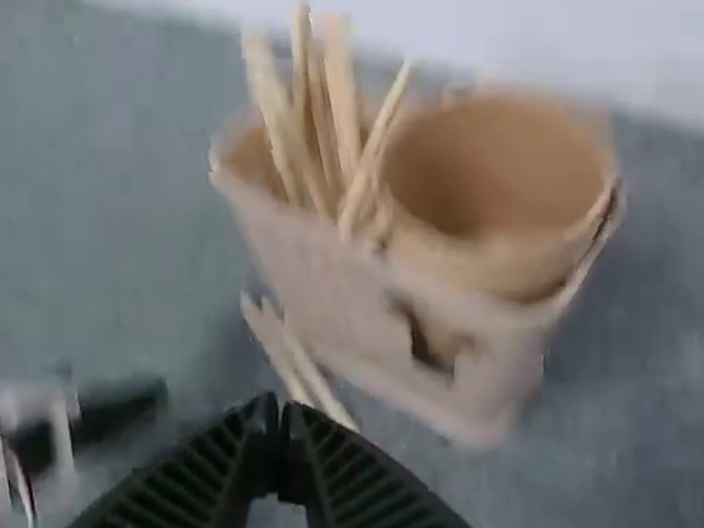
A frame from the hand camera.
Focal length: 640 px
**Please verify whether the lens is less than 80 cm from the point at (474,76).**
Yes.

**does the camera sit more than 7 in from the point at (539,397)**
Yes.

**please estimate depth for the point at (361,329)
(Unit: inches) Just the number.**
12.4

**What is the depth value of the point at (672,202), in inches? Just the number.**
16.6

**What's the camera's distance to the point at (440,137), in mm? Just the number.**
255

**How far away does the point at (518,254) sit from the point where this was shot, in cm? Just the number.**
20.8

